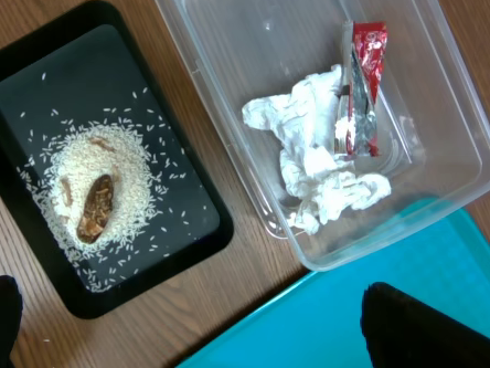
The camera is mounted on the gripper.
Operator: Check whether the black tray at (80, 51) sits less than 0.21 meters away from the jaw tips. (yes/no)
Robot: no
